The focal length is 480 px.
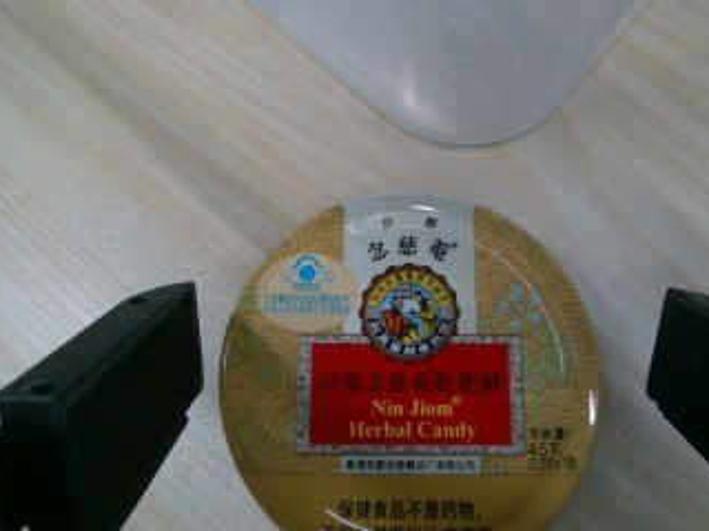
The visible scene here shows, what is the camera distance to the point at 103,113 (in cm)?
12.6

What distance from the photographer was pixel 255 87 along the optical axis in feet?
0.409

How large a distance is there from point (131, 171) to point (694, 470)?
0.150 m

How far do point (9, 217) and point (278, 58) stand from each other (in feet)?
0.256

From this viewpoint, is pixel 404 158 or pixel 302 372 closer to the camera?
pixel 302 372

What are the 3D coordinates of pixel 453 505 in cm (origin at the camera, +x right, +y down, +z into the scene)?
(1.7, 4.2, 8.3)

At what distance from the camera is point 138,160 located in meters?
0.123

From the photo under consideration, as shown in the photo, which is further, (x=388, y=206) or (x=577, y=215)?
(x=577, y=215)

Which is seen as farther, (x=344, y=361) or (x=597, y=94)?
(x=597, y=94)

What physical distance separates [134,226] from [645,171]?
12.7 centimetres

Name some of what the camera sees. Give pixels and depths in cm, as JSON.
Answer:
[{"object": "round gold tin", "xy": [410, 377], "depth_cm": 8.7}, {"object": "box", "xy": [461, 67], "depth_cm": 12.2}]

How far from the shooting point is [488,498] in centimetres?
8.3

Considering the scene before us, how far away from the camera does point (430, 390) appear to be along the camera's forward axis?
86 millimetres

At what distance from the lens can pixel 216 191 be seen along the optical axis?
120mm

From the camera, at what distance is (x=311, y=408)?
8.7 cm

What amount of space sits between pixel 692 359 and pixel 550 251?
0.143 feet

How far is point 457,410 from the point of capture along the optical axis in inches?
3.36

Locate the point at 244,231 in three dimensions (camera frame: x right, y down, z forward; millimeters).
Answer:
(-27, -8, 118)
